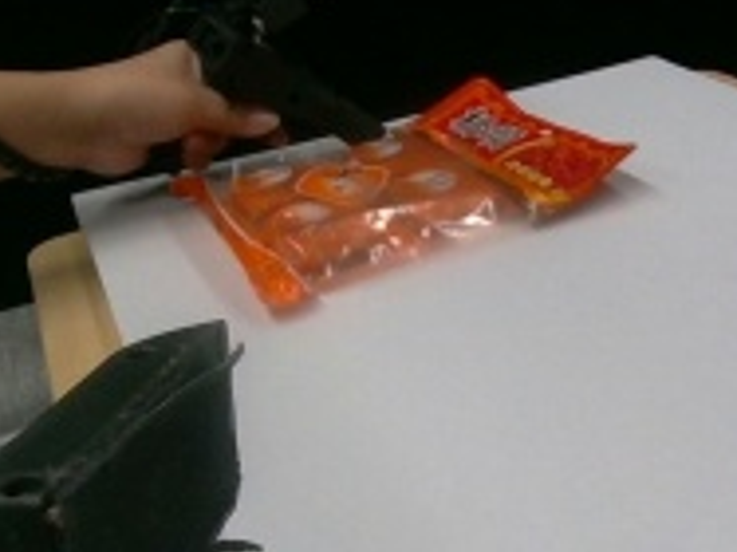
### Estimate how far from the lens the multipack at (348, 207) is. Use mm. Leave out the unit.
519

### Which one is closer to the lens, the bare sheet at (671, 455) or the point at (1, 203), in this image?
bare sheet at (671, 455)

### how about the point at (163, 183), is it farther than 400mm from the camera
Yes or no?
yes

### Is the point at (234, 45) further back in the scene than the point at (585, 124)? Yes or no?
no

